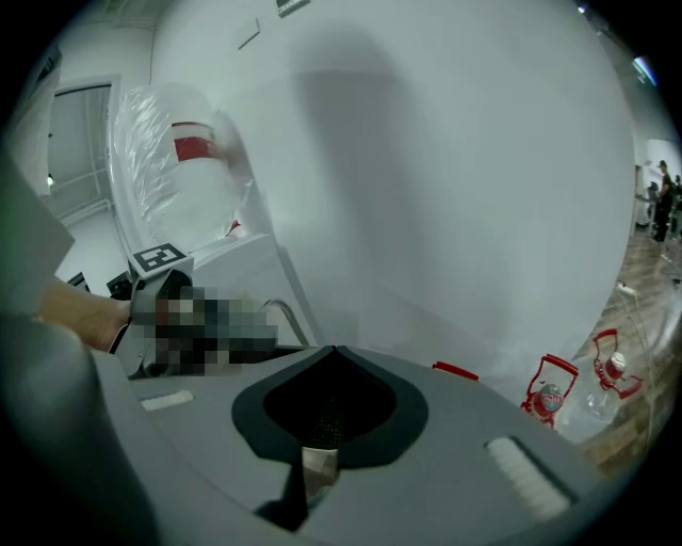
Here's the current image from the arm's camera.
<question>Check whether the distance from the camera to the spot at pixel x=407, y=148 is below 10 cm. Reply YES or NO.</question>
<answer>NO.</answer>
<question>How far is the spot at pixel x=476, y=348 from me, looking through this camera, in cm? Number only.</question>
<answer>35.5</answer>
<question>The spot at pixel x=445, y=254 or the spot at pixel x=356, y=331, which one's closer?</question>
<answer>spot at pixel x=445, y=254</answer>
